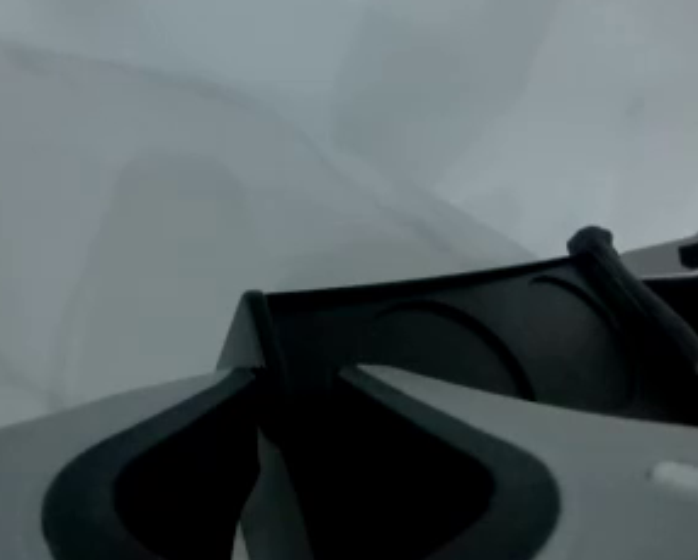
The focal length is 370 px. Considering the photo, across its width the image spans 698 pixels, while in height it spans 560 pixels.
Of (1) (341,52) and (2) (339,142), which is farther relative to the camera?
(2) (339,142)

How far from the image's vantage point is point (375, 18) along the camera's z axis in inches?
12.69

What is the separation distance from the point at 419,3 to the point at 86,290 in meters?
0.45

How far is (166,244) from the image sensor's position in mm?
345

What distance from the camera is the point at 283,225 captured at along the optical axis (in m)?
0.41

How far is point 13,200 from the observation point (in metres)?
0.27

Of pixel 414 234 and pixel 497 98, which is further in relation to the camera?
pixel 414 234

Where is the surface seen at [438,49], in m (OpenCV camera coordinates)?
(0.108, -0.250, 0.354)

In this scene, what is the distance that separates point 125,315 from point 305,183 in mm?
252

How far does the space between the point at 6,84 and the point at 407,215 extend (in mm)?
548

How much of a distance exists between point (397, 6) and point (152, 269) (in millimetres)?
374

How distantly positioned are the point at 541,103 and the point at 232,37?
0.39 m

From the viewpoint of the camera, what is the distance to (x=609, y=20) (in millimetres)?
330

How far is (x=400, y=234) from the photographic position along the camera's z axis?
0.50m

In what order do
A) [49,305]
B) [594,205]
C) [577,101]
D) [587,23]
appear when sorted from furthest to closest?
1. [594,205]
2. [577,101]
3. [587,23]
4. [49,305]

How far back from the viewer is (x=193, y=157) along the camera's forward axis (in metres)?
0.37

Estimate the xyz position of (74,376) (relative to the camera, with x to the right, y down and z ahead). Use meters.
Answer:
(-0.242, 0.099, 0.283)

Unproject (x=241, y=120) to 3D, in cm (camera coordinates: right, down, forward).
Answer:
(-12.7, -18.9, 39.6)

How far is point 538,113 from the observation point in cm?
42.5

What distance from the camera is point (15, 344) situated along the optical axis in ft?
0.85

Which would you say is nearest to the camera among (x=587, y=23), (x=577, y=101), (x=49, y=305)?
(x=49, y=305)

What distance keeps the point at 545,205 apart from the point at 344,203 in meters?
0.33

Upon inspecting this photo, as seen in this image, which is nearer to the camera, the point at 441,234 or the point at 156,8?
the point at 156,8
